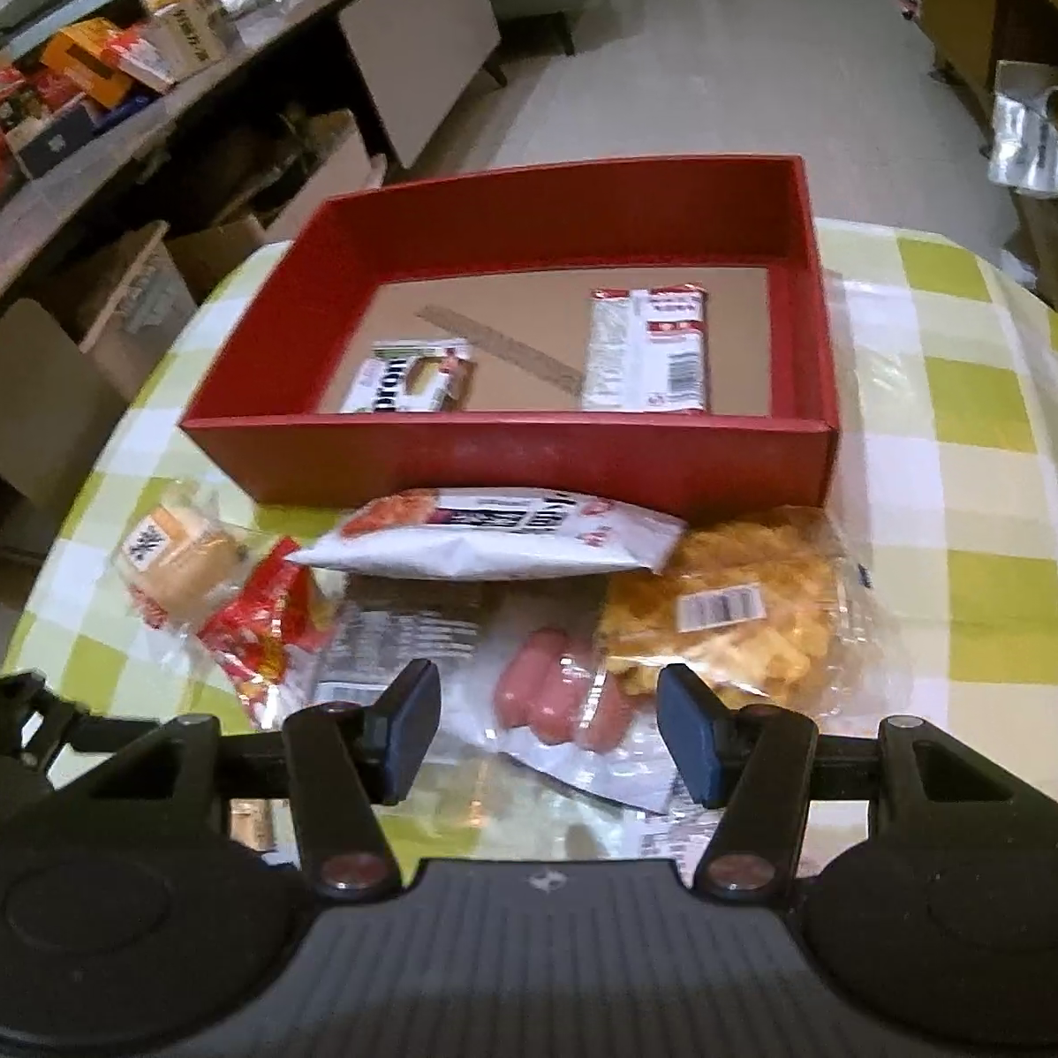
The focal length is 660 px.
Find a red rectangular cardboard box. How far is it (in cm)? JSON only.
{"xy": [719, 218], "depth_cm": 32.7}
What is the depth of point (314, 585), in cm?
27.5
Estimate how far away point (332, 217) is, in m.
0.366
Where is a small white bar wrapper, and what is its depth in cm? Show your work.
Position in the image: (425, 533)
Edge pixels: (326, 534), (680, 534)
Size in the image = 680 - 326 = 354 px
True size ≈ 13.2 cm
Depth = focal length * true size / size in the image = 660 * 13.2 / 354 = 24.6 cm
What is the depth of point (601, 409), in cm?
29.6
